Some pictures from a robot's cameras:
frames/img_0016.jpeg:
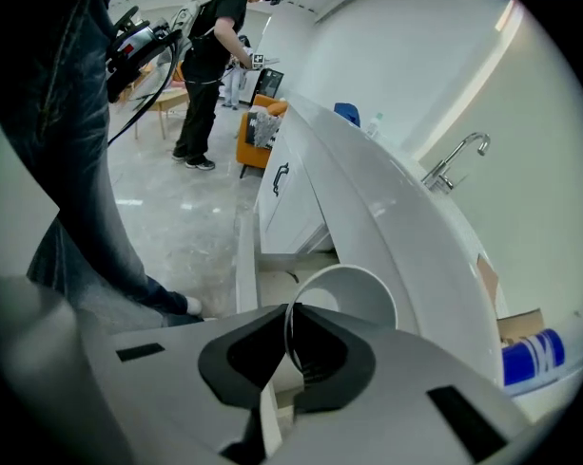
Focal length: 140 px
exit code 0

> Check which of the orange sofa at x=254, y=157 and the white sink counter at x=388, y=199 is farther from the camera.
The orange sofa is further.
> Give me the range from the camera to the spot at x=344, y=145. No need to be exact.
Somewhere near 16 cm.
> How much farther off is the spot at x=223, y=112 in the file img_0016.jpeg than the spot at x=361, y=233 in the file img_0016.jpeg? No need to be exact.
It's 189 cm deeper.
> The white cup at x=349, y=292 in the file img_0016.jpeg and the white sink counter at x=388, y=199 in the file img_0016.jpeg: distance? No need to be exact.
9 cm
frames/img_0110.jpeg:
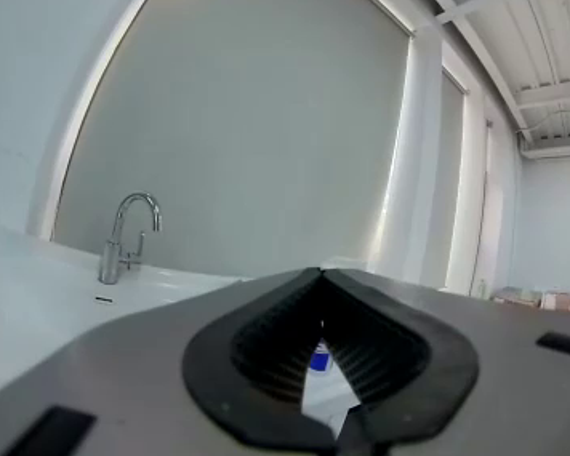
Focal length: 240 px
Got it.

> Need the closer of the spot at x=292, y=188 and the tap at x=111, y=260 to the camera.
The tap at x=111, y=260 is in front.
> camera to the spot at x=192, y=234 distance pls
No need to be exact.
The depth is 92 cm.
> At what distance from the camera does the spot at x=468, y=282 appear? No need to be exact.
Close to 189 cm.
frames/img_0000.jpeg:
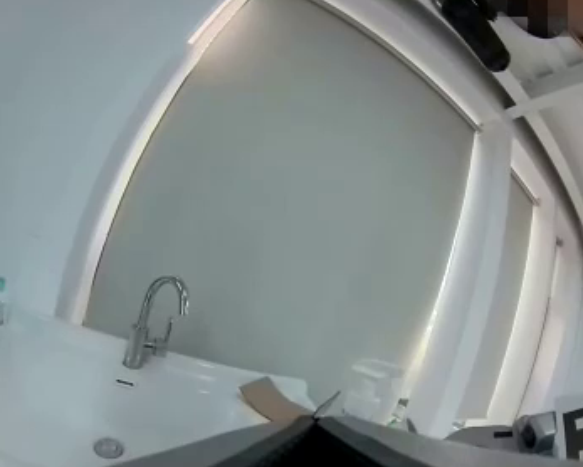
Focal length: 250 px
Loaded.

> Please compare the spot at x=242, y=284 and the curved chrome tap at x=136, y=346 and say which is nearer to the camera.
Pretty sure it's the curved chrome tap at x=136, y=346.
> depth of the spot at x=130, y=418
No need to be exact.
About 43 cm.
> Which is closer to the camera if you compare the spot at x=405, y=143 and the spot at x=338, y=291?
Closer: the spot at x=338, y=291
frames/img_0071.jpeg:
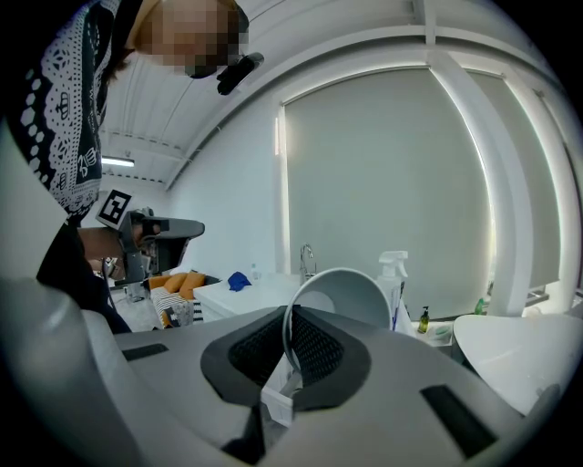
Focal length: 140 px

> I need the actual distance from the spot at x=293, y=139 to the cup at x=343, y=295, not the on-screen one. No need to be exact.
They're about 141 cm apart.
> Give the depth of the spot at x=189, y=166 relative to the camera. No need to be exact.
Approximately 218 cm.
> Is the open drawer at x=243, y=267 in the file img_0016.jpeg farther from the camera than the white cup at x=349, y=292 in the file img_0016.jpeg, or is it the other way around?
The more distant is the open drawer.
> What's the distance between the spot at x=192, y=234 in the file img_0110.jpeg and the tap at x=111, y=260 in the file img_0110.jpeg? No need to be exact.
Best guess: 36 cm.
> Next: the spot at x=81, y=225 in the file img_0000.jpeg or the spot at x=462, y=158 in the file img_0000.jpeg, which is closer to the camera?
The closer one is the spot at x=81, y=225 in the file img_0000.jpeg.
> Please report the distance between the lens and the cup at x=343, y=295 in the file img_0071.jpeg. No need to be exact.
Somewhere near 13 cm.
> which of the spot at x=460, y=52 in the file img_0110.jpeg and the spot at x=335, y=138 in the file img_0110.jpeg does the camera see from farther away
I'd go with the spot at x=460, y=52 in the file img_0110.jpeg.
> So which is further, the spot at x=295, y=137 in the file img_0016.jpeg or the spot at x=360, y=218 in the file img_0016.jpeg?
Probably the spot at x=295, y=137 in the file img_0016.jpeg.
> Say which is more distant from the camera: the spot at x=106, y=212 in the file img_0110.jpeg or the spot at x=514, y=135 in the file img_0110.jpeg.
The more distant is the spot at x=514, y=135 in the file img_0110.jpeg.
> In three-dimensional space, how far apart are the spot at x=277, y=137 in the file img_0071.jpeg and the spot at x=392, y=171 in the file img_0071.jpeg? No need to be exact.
Just about 100 cm.
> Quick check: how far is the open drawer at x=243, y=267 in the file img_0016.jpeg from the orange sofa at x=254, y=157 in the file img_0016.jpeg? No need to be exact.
About 115 cm.
